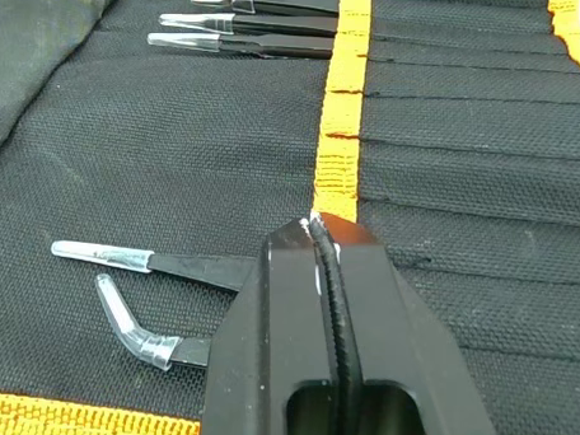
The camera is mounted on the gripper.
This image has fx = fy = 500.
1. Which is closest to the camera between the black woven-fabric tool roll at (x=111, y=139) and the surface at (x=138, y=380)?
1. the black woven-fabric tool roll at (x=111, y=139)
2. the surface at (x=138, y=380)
2
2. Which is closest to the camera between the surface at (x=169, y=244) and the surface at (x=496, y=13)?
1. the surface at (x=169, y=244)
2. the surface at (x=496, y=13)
1
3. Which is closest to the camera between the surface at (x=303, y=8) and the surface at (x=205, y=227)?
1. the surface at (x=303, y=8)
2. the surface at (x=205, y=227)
2
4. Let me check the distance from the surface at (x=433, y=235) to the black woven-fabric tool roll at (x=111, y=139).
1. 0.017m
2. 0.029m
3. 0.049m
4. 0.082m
4
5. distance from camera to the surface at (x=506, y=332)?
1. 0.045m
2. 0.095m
2
